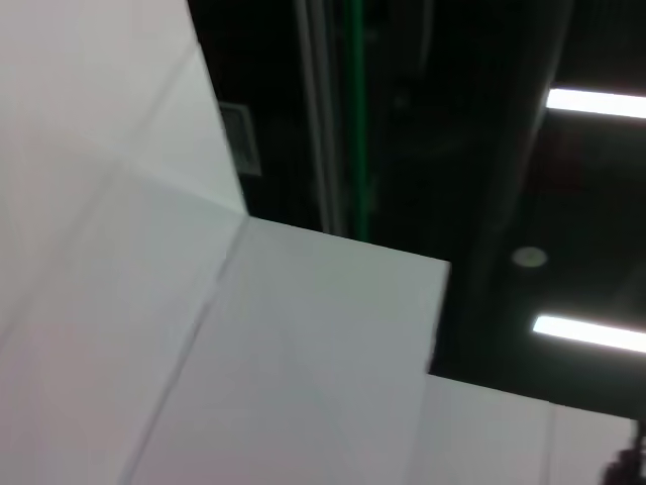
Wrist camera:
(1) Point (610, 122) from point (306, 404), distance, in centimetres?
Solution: 230.8
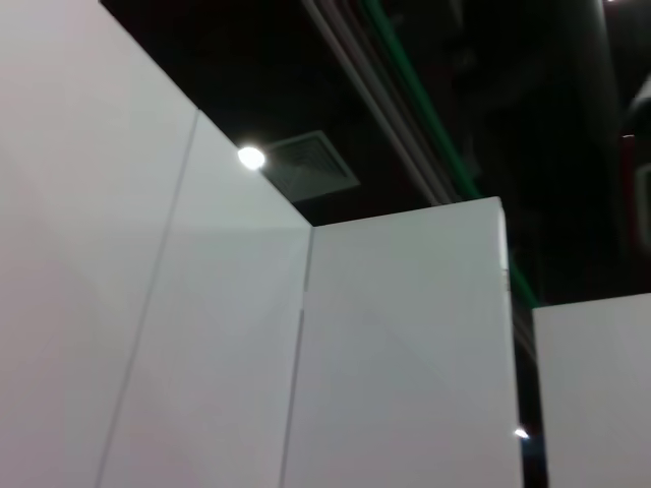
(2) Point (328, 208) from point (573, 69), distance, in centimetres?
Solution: 136.5
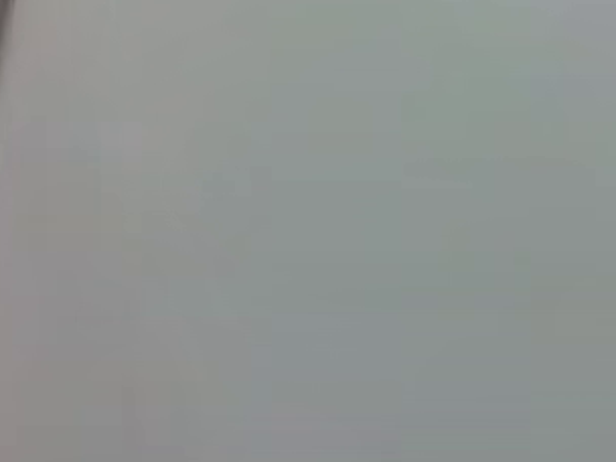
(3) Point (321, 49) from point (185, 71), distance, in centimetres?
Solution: 3.7
